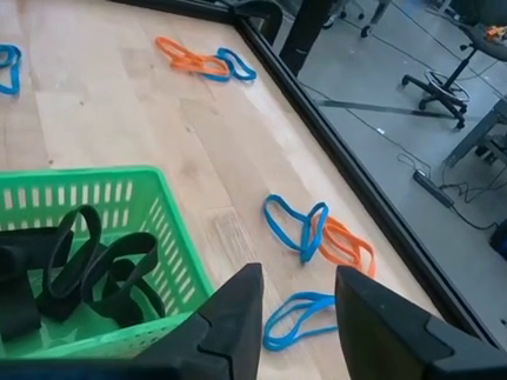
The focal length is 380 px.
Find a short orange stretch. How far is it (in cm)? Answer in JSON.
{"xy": [189, 62], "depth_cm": 46.8}
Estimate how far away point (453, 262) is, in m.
1.86
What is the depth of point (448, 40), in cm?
417.2
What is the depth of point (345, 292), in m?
0.09
